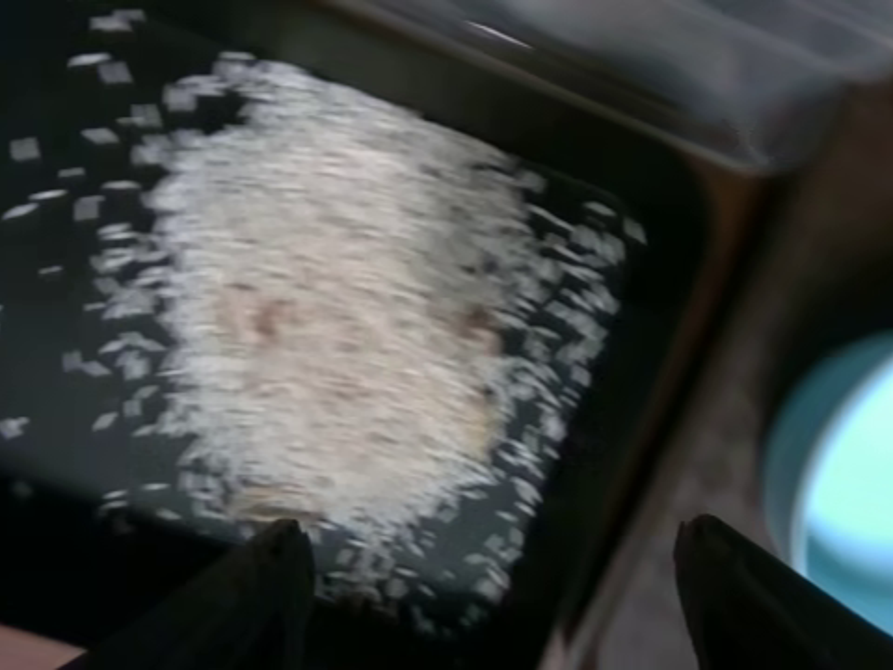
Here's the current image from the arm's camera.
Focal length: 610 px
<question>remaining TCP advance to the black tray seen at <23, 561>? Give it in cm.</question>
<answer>The black tray seen at <23, 561>: 7.8 centimeters.</answer>
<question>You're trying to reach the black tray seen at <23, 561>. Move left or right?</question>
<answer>From what I can see, left.</answer>
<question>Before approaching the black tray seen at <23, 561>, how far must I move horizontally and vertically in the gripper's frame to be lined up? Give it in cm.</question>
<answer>Go 15.8 centimeters to the left and 8.7 centimeters down.</answer>
